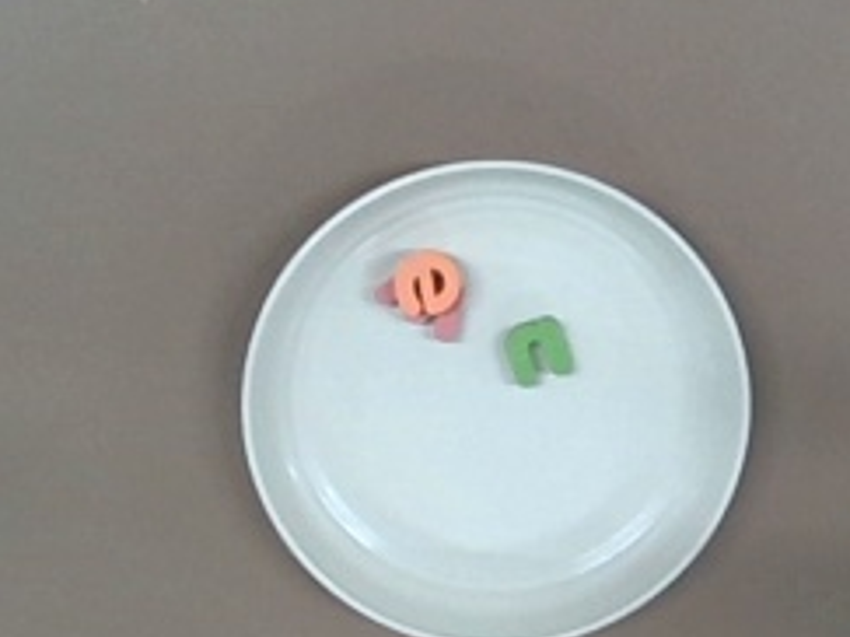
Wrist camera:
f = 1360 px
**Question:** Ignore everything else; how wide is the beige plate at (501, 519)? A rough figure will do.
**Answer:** roughly 20 cm

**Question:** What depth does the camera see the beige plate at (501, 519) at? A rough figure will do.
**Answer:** 56 cm.

